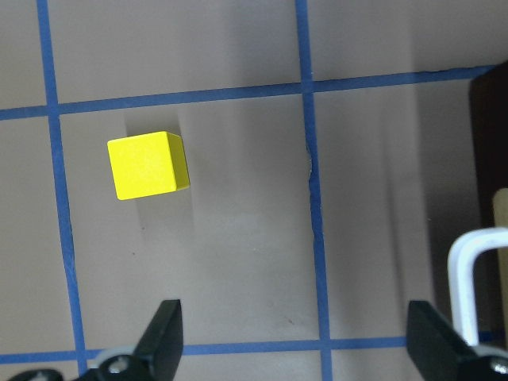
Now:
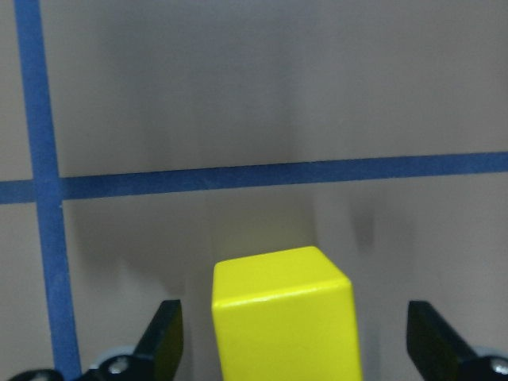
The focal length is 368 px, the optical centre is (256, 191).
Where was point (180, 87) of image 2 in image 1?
[111, 59]
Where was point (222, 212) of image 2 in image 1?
[132, 119]
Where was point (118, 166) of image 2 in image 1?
[83, 97]
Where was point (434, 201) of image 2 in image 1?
[242, 111]
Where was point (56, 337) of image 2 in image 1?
[56, 181]
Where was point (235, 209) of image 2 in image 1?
[138, 118]
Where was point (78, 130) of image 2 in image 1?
[66, 81]
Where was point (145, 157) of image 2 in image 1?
[95, 93]
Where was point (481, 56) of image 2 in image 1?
[263, 33]
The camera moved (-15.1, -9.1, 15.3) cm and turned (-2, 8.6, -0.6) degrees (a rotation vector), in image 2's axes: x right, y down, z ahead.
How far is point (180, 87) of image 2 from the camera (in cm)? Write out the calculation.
Same point in image 1: (111, 59)
Lens distortion: small
Without the rotation = (111, 59) rotated by (2, -8.6, 0.6) degrees = (42, 32)
Parallax in x = 42 - 180 = -138 px
Pixels from centre = 42 - 256 = -214 px
Depth = (focal length · move right - pixels from centre · move ahead) / parallax = (368 · (-15.1) - (-214) · 15.3) / (-138) = (-5556.8 - (-3274.2)) / (-138) = -2282.6 / (-138) = 16.5 cm
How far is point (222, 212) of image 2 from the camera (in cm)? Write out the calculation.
Same point in image 1: (132, 119)
Lens distortion: small
Without the rotation = (132, 119) rotated by (2, -8.6, 0.6) degrees = (66, 99)
Parallax in x = 66 - 222 = -156 px
Pixels from centre = 66 - 256 = -190 px
Depth = (focal length · move right - pixels from centre · move ahead) / parallax = (368 · (-15.1) - (-190) · 15.3) / (-156) = (-5556.8 - (-2907)) / (-156) = -2649.8 / (-156) = 17.0 cm
